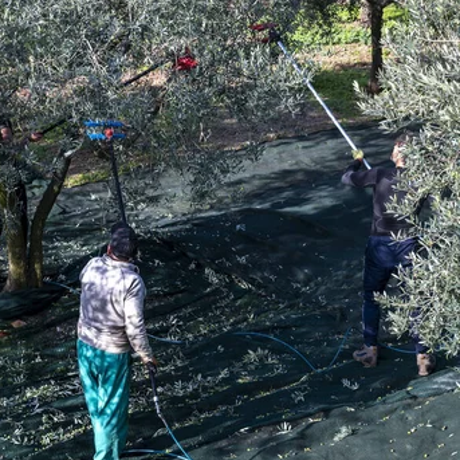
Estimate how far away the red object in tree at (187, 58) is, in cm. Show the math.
Endpoints: (175, 69), (193, 55)
True size ~ 20.9 cm
Apparent size = sqrt((193 - 175)**2 + (69 - 55)**2) = 23 px
Focal length ~ 910 px
Depth = focal length * true size / apparent size = 910 * 20.9 / 23 = 826.9 cm
